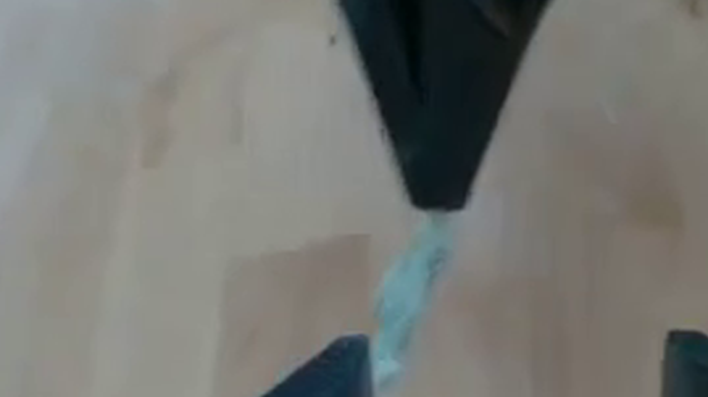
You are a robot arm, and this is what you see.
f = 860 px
[request] What is the distance between the camera and point column 682, row 61?
A. 0.447 m B. 0.253 m
[reply] B.
[request] From where the camera stands, is point column 82, row 56 or point column 64, row 303 closer?
A. point column 82, row 56 B. point column 64, row 303
[reply] B.
[request] Please estimate how far point column 672, row 103 lies from point column 82, row 56.
A. 0.249 m B. 0.373 m C. 0.837 m D. 0.559 m
[reply] A.
[request] Which is nearer to the camera, would you say: point column 235, row 206 or point column 672, row 103?
A. point column 235, row 206 B. point column 672, row 103
[reply] B.
[request] is point column 472, row 166 further away than 0.07 m from cam
A. No B. Yes
[reply] B.
[request] Report the depth value at point column 256, row 93.
A. 0.189 m B. 0.319 m
[reply] B.
